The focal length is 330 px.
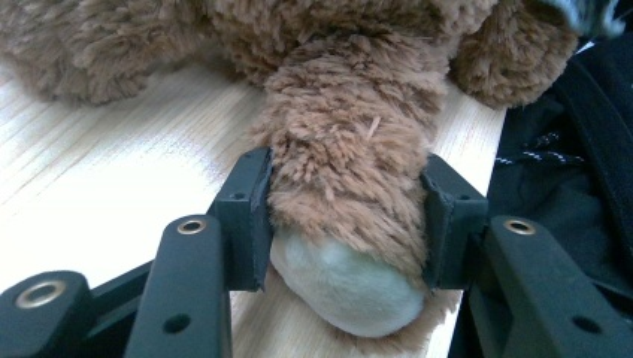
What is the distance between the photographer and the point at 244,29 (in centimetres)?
10.8

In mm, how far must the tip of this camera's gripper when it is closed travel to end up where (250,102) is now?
67

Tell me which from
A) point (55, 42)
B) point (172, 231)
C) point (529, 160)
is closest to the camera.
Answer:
point (172, 231)

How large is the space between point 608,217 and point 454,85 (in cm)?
10.4

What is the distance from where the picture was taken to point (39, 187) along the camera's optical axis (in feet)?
0.37

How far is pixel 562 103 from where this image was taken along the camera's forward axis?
0.680 ft

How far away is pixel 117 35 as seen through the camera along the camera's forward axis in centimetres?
10.4

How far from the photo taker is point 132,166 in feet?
0.40

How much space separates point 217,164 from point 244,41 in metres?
0.05

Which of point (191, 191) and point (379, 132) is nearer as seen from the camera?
point (379, 132)

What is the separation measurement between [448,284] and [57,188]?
0.13m

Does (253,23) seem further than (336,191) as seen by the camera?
Yes

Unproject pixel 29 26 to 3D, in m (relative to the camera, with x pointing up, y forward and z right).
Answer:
(0.047, 0.099, -0.088)

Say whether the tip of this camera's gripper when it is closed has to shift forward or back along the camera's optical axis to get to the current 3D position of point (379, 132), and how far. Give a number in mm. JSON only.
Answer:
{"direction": "back", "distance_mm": 22}

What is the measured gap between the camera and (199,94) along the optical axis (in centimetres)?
14.4

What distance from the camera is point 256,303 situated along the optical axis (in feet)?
0.37

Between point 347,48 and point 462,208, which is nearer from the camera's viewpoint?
point 462,208

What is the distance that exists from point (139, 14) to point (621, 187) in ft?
0.76

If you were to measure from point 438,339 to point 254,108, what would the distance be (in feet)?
0.40

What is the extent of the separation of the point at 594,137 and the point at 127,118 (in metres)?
0.24

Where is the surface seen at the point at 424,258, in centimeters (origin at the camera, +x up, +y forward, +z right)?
(-2.0, 8.3, 2.8)

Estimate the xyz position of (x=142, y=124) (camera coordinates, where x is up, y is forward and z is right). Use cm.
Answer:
(2.2, 13.2, -7.1)

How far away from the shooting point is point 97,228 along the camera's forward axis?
111 millimetres

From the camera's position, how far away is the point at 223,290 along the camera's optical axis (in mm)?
56

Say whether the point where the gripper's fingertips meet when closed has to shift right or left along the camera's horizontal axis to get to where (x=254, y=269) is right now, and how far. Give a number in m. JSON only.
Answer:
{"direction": "left", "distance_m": 0.025}

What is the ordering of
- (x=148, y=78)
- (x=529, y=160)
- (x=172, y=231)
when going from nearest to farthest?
(x=172, y=231)
(x=148, y=78)
(x=529, y=160)

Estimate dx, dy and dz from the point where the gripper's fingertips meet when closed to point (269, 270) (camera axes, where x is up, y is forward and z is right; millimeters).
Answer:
(-31, 4, -27)
